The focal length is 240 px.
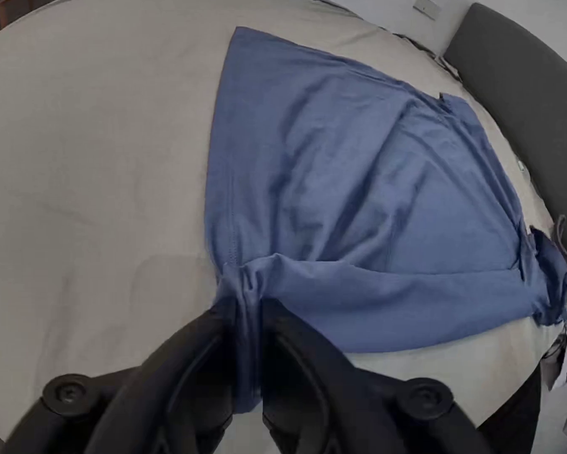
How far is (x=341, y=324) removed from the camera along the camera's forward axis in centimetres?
16.0

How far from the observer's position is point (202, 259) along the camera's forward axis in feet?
0.464

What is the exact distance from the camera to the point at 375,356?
0.165m

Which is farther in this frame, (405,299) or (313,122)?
(313,122)

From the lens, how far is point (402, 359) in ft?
0.558

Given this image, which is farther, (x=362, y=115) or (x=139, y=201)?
(x=362, y=115)

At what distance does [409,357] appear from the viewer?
172 millimetres

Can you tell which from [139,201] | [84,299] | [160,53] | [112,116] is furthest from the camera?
[160,53]

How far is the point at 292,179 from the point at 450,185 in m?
0.228

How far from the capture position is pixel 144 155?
0.156 m

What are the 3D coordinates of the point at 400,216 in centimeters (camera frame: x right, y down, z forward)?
(11.2, -0.7, 21.2)

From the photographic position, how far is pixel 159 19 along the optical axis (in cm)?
28.0

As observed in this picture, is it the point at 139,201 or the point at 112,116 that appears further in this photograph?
the point at 112,116

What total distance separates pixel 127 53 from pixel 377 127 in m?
0.345

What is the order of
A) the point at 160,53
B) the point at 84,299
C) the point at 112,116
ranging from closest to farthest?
1. the point at 84,299
2. the point at 112,116
3. the point at 160,53

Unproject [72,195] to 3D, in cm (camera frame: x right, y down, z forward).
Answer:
(-14.9, -1.8, 12.3)

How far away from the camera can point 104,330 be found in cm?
10.1

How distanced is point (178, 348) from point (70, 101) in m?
0.261

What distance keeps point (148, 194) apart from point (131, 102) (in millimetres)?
114

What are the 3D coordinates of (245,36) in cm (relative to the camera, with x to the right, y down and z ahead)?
(-5.2, -31.0, 30.2)

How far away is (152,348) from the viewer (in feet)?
0.354

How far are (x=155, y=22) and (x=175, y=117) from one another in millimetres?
307

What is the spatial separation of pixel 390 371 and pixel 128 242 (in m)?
0.217
